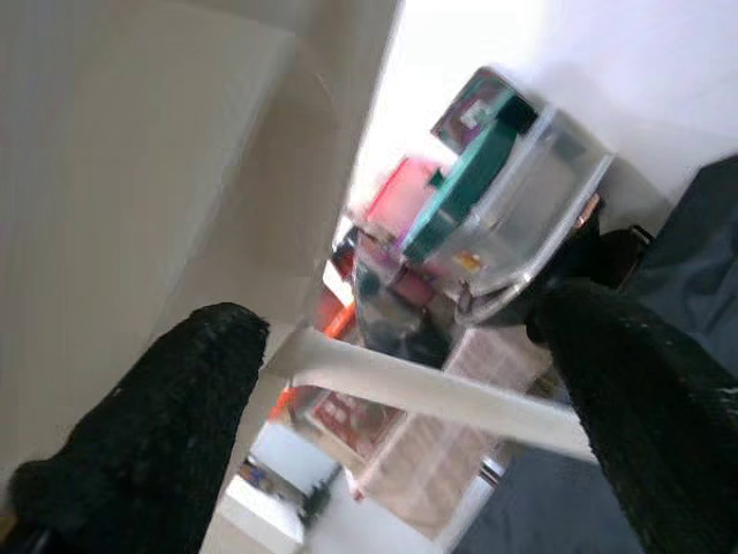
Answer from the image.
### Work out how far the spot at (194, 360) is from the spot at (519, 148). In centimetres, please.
about 83.6 cm

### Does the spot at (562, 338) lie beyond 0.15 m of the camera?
no

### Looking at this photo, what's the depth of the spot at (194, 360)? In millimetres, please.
about 71 mm

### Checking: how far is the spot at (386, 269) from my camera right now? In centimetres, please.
about 115.8 cm

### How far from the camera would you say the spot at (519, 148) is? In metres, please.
about 0.821 m

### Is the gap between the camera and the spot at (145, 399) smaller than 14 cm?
yes

